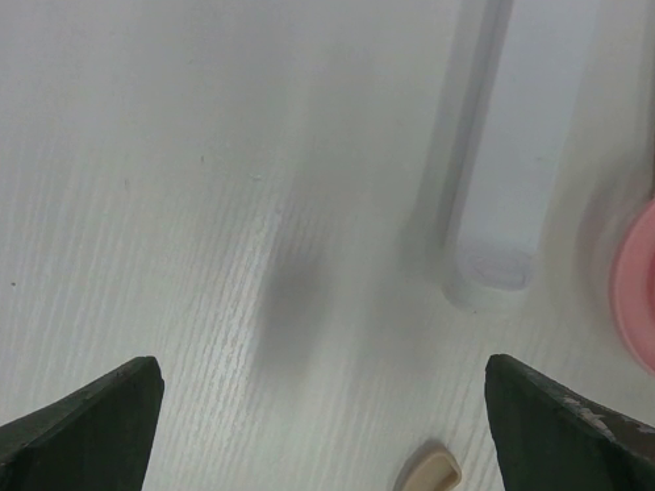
**How much further along its pointing direction must the tool tip go to reach the level of the tan hook at x=433, y=483? Roughly is fine.**
6 mm

